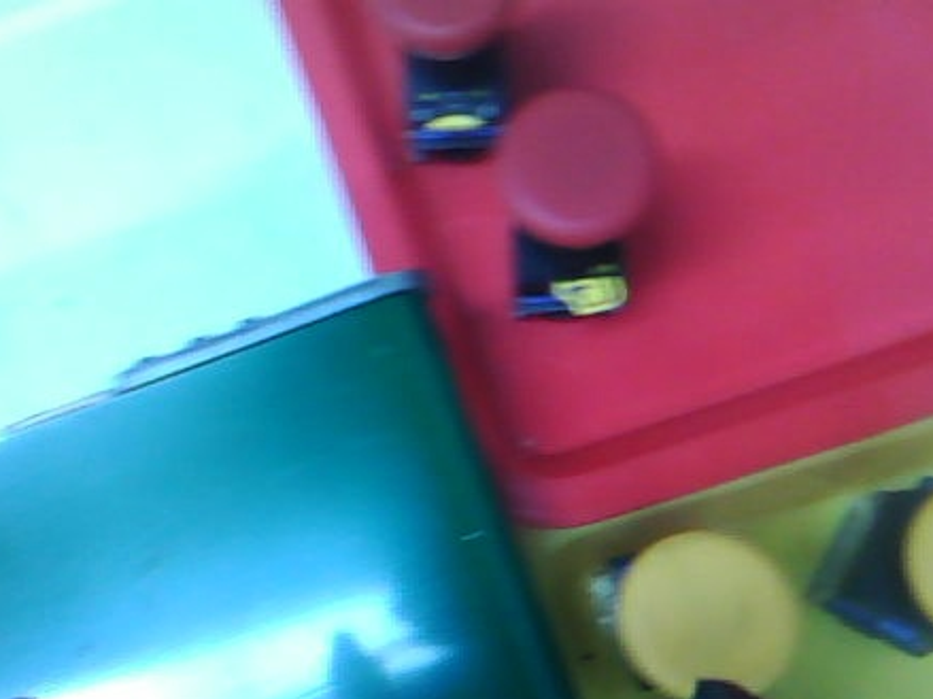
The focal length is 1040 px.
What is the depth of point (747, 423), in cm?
27.8
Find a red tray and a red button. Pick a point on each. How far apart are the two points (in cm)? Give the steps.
Red tray: pixel (838, 249), depth ≈ 30.8 cm
Red button: pixel (577, 147), depth ≈ 24.2 cm
Gap in the image plane ≈ 9.0 cm
Depth gap = 30.8 - 24.2 = 6.6 cm
Total distance = sqrt(gap in the image plane^2 + depth gap^2) = sqrt(9.0^2 + 6.6^2) = 11.2 cm
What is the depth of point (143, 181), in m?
0.340
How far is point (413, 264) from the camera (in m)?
0.295
